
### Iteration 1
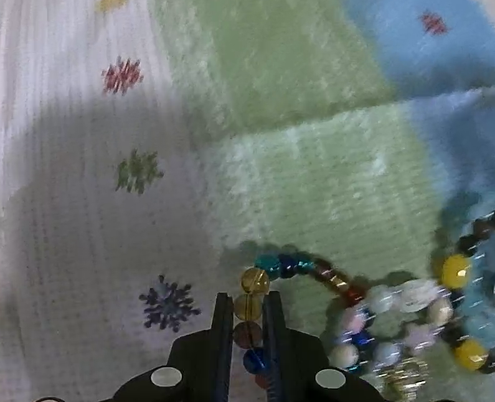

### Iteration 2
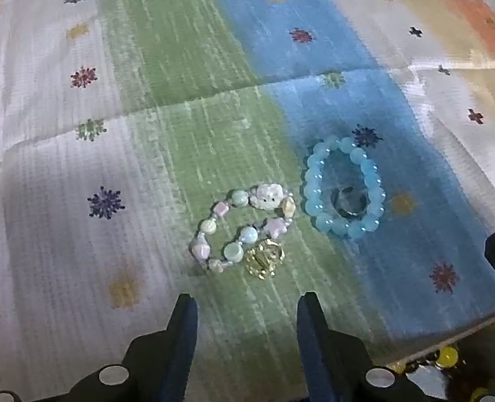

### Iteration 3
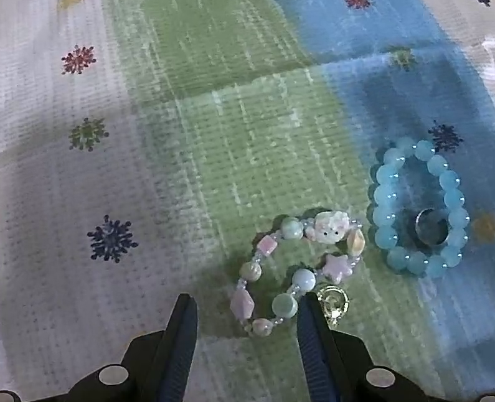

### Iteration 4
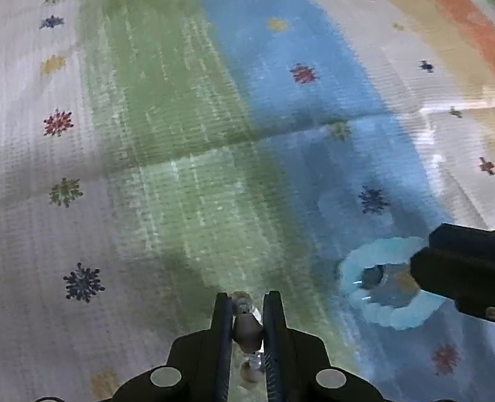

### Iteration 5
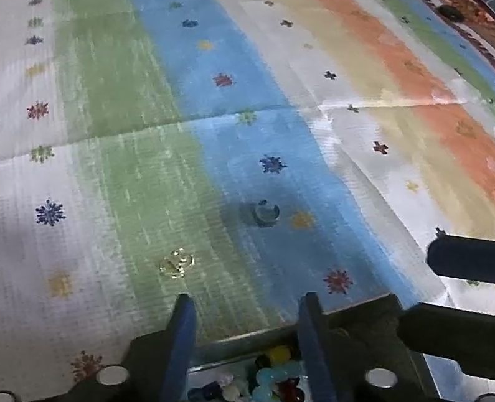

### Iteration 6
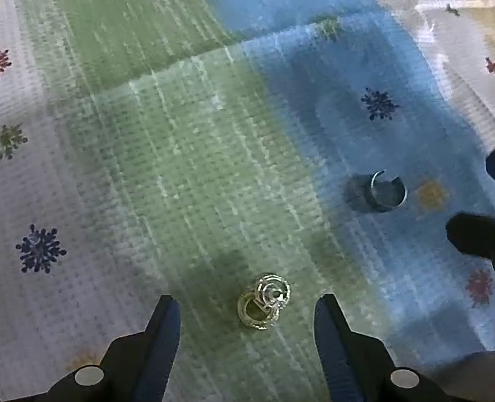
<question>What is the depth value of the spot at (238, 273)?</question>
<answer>16.6 centimeters.</answer>
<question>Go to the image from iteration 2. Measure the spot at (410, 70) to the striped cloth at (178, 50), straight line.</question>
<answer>21.2 centimeters.</answer>
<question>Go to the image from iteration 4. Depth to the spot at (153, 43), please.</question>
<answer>28.4 centimeters.</answer>
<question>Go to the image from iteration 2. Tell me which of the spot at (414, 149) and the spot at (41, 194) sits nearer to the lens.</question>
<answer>The spot at (41, 194).</answer>
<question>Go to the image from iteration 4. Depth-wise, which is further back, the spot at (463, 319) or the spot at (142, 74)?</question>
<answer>The spot at (142, 74).</answer>
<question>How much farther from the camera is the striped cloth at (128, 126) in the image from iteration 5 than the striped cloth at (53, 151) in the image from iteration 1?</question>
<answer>15.8 centimeters.</answer>
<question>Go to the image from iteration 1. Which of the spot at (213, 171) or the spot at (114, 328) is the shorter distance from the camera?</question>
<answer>The spot at (114, 328).</answer>
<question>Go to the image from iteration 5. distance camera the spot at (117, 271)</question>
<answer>25.0 centimeters.</answer>
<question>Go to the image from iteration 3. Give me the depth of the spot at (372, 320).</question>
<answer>16.7 centimeters.</answer>
